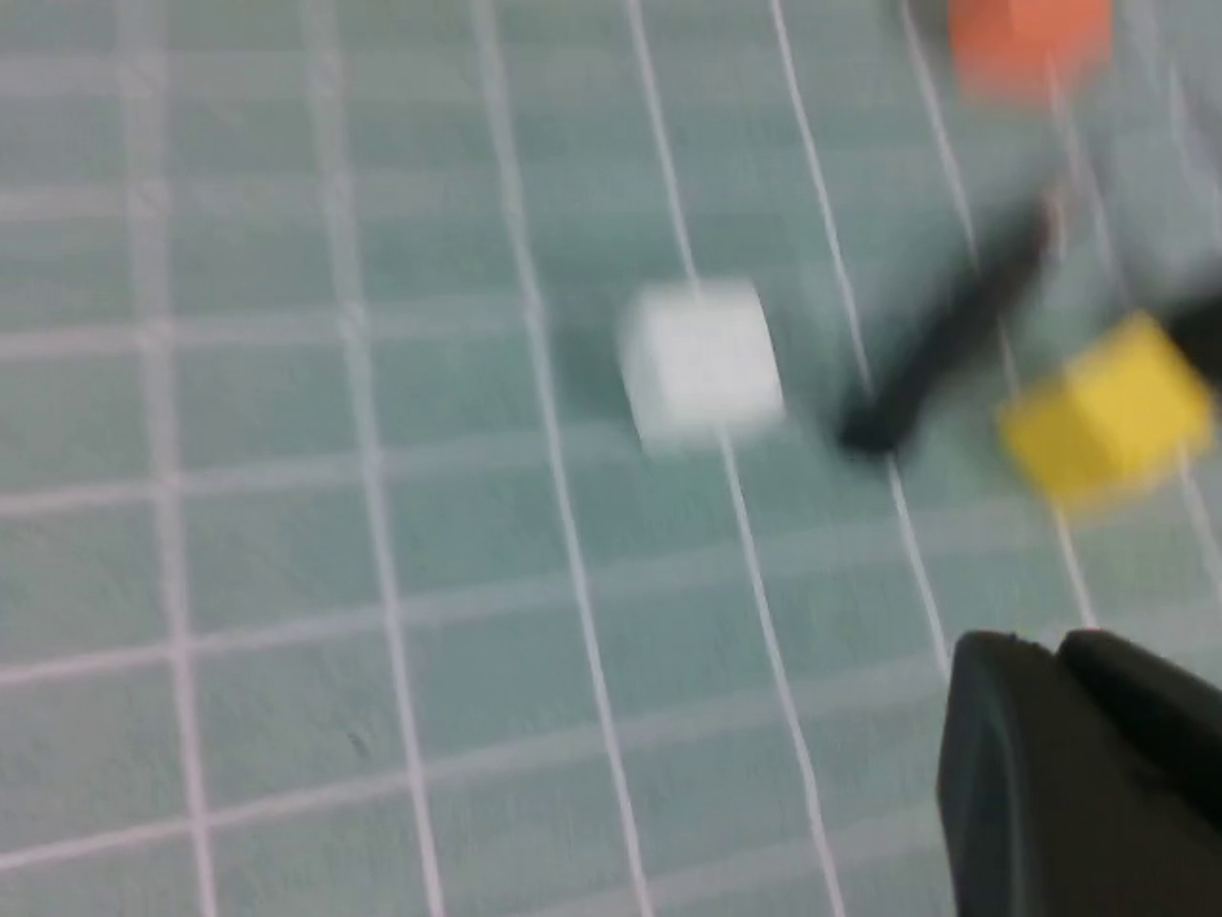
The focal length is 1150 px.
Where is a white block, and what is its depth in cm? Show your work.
Position in the image: (699, 358)
Opposite edges: (624, 378), (771, 347)
Size in the image = √((771 - 624)² + (378 - 347)²) = 150 px
Physical size ≈ 4.2 cm
Distance from the camera = focal length × physical size / size in the image = 1150 × 4.2 / 150 = 32.2 cm
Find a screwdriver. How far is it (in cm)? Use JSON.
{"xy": [946, 333], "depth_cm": 36.2}
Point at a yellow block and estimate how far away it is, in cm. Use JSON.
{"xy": [1106, 409], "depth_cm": 32.4}
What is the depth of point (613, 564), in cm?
31.7
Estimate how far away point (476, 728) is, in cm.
29.5
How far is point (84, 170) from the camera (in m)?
0.321
